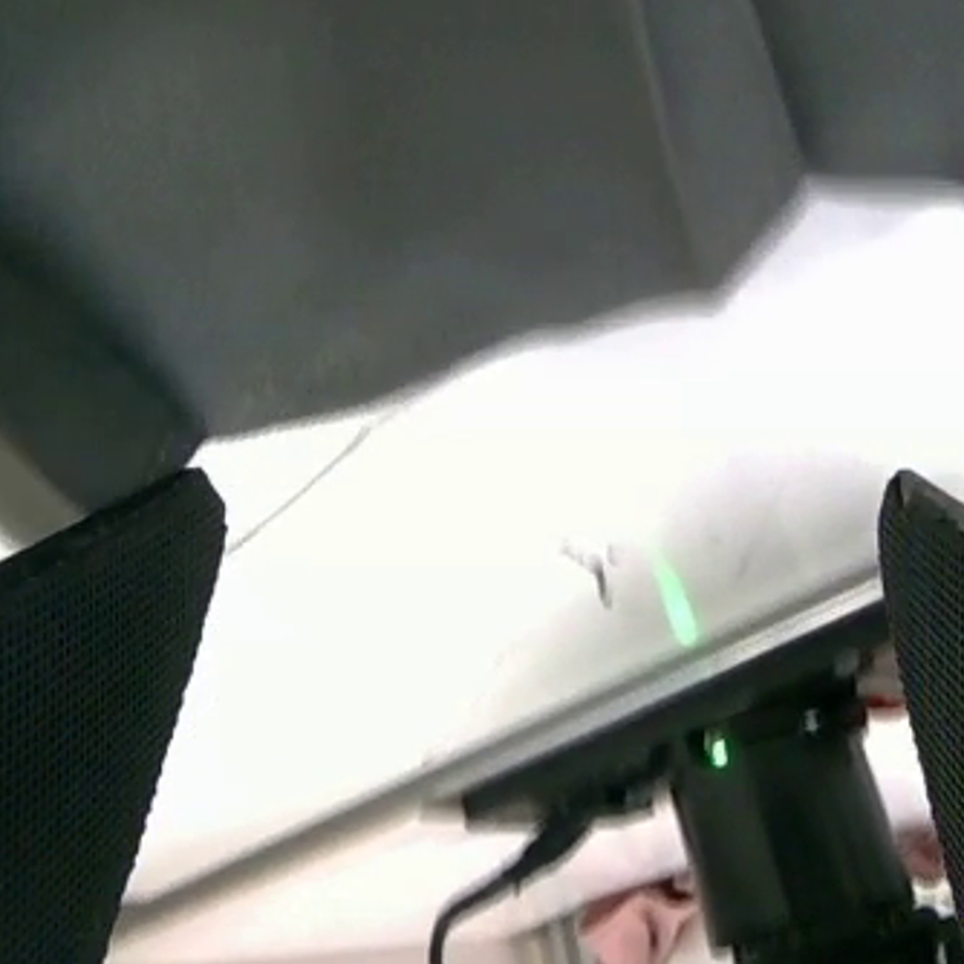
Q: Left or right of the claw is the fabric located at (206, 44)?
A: left
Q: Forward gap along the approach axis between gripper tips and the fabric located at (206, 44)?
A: ~0.012 meters
